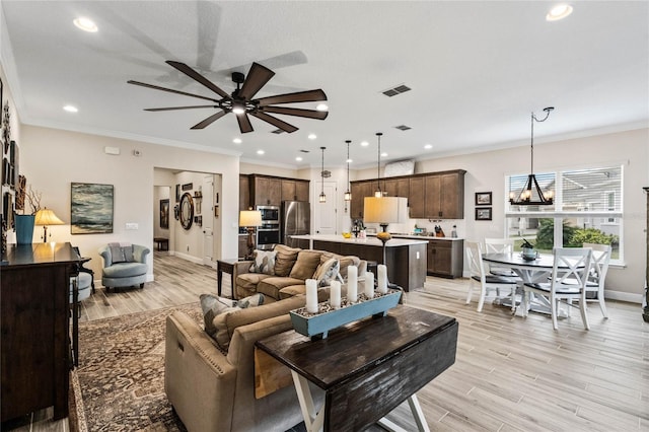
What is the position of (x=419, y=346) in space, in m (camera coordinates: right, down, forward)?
(0.50, 0.68, 1.62)

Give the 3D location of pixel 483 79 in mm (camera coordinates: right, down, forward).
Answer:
(1708, -1468, 3320)

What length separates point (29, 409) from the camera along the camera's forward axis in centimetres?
192

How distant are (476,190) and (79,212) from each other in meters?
7.56

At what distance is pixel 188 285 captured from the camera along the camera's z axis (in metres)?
5.81

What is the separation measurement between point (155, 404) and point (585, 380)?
3385 mm

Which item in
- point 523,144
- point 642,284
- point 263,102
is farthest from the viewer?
point 523,144

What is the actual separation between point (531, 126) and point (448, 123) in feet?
4.46

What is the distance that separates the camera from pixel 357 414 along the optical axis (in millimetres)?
1280

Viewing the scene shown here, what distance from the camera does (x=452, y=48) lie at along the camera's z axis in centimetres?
271

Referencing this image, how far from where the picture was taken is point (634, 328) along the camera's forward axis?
3730 millimetres

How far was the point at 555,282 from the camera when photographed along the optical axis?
379cm

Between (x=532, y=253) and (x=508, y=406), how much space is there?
281 cm

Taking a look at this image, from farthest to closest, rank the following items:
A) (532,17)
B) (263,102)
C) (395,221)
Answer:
(395,221) > (263,102) > (532,17)

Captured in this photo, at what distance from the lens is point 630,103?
3992mm

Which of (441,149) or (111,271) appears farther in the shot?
(441,149)

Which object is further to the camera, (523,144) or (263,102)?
(523,144)

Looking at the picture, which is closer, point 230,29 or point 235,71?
point 230,29

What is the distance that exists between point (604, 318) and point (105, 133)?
8121 millimetres

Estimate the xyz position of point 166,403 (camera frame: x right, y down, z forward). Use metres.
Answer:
(-1.13, 1.34, 2.21)

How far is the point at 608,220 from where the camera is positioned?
512cm

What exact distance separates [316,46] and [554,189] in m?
5.36

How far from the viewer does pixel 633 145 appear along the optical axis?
486cm
